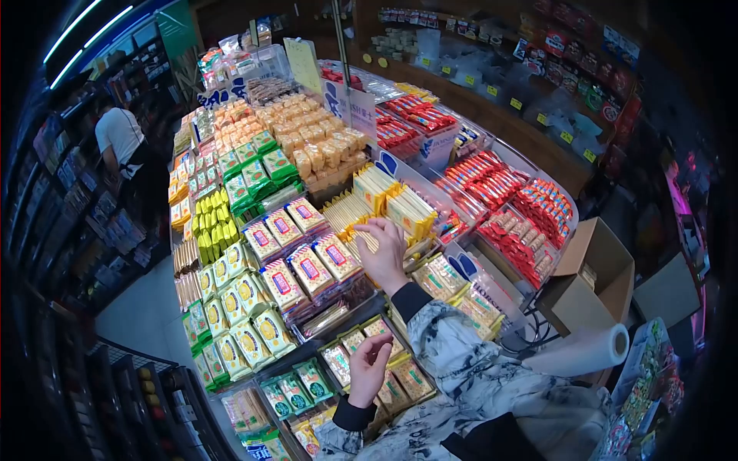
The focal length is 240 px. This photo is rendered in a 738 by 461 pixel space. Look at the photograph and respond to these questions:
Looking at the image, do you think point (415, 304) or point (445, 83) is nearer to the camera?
point (415, 304)

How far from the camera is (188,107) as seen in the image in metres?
3.21

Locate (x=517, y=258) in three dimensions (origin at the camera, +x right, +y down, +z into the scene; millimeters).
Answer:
(472, 102, 628)

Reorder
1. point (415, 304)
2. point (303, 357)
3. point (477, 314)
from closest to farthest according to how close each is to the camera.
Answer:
point (415, 304), point (477, 314), point (303, 357)

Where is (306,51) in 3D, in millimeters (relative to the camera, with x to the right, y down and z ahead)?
(-195, -570, 598)

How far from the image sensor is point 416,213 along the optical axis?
1.838ft

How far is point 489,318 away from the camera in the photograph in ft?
1.56

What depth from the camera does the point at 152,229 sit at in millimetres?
1578

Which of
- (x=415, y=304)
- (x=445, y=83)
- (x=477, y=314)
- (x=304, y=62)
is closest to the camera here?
(x=415, y=304)

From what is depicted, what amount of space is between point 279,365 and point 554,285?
97.7 cm

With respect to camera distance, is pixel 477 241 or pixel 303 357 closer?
pixel 303 357

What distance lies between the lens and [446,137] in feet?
2.58

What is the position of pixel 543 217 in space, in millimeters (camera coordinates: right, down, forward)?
(682, -31, 721)

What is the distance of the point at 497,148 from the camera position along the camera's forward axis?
1053 millimetres

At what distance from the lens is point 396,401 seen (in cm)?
44.6

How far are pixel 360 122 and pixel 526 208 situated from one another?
2.315ft

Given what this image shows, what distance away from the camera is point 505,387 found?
8.02 inches

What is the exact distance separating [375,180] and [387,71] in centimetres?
259.0

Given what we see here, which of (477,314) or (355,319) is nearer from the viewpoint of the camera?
(477,314)

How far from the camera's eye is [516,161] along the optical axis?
1.02 m

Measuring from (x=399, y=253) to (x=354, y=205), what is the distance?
0.964 ft

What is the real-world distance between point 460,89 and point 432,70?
36.3cm

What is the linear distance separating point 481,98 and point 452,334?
7.148 feet
